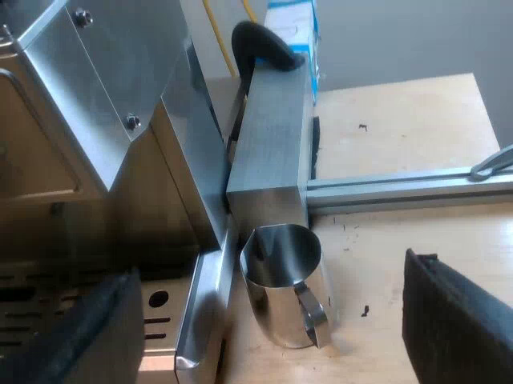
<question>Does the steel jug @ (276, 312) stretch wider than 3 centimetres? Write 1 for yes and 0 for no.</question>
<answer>1</answer>
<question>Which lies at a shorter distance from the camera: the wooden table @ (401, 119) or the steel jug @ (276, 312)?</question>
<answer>Looking at the wooden table @ (401, 119) and the steel jug @ (276, 312), the camera sits closer to the steel jug.</answer>
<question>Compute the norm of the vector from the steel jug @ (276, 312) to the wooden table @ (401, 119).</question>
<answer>The straight-line distance between the steel jug @ (276, 312) and the wooden table @ (401, 119) is 35.7 centimetres.</answer>
